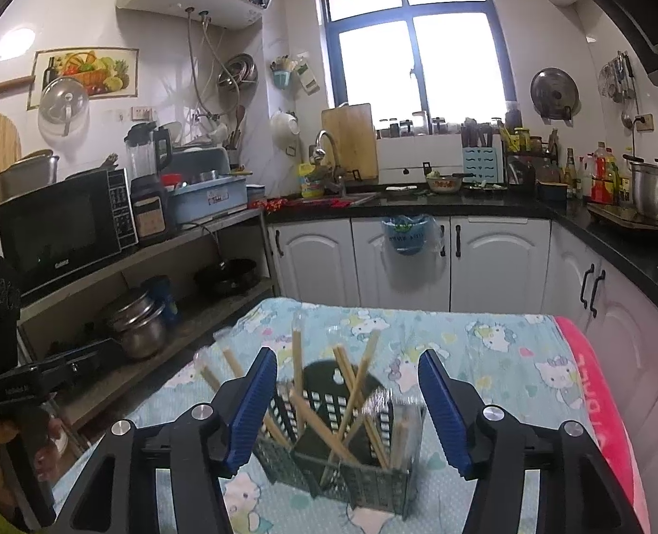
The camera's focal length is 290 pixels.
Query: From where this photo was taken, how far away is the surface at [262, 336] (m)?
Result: It's 0.64 metres away.
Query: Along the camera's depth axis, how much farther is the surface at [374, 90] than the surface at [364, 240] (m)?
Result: The gap is 0.37 metres.
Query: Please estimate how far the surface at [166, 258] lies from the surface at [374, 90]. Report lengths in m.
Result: Around 1.54 metres.
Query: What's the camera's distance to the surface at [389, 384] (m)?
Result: Depth: 0.43 metres.
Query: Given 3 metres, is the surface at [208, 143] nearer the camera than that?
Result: Yes.
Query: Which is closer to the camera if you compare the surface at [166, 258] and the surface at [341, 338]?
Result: The surface at [341, 338] is the nearer one.
